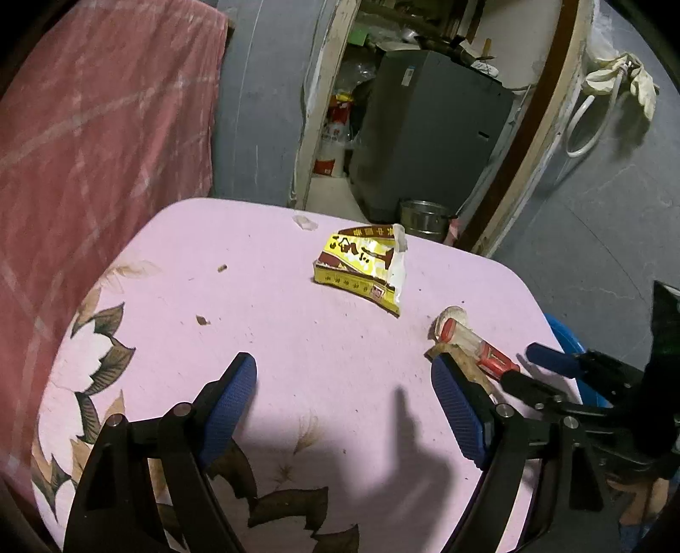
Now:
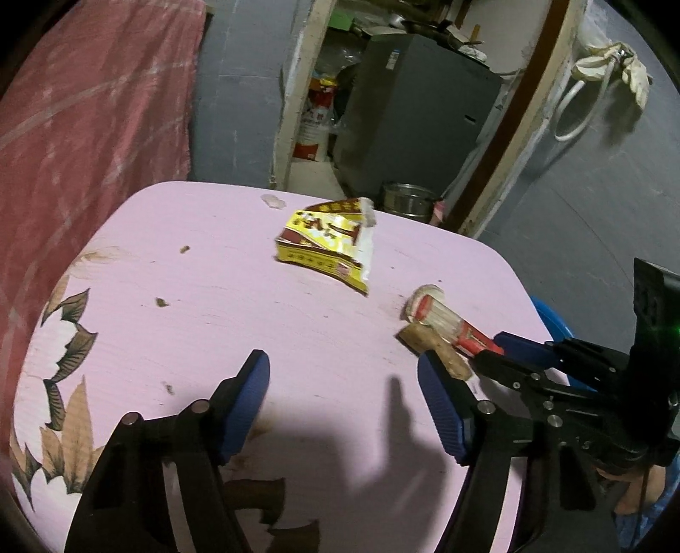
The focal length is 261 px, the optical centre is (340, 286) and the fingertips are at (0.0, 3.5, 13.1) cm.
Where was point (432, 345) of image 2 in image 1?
[459, 363]
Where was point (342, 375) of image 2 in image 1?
[377, 392]
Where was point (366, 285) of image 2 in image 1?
[399, 307]
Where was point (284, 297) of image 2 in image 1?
[323, 318]
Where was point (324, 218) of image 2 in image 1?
[359, 242]
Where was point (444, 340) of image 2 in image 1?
[469, 359]
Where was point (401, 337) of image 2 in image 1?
[430, 356]
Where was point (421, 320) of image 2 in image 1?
[447, 341]
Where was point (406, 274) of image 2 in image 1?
[432, 296]
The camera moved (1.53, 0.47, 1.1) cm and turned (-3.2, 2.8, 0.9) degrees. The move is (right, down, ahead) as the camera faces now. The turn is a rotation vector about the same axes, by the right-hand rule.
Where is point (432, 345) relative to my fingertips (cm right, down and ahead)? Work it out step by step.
Match in image 1: (459, 363)
Lens distortion: too large to triangulate
Depth by eye ≈ 15.1 cm
Right of the camera ≈ 5.7 cm
Down from the camera ≈ 3.6 cm
From the fingertips = (right, down, depth) - fingertips = (5.7, 3.6, 15.1) - (0.0, 3.5, 13.1) = (5.7, 0.1, 2.0) cm
Is that point where the fingertips would close? no
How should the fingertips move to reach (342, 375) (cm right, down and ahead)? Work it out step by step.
Match in image 1: (377, 392)
Lens distortion: too large to triangulate
Depth by eye ≈ 13.7 cm
Right of the camera ≈ 0.1 cm
Down from the camera ≈ 4.9 cm
From the fingertips = (right, down, depth) - fingertips = (0.1, 4.9, 13.7) - (0.0, 3.5, 13.1) = (0.1, 1.4, 0.6) cm
Is that point where the fingertips would close? maybe
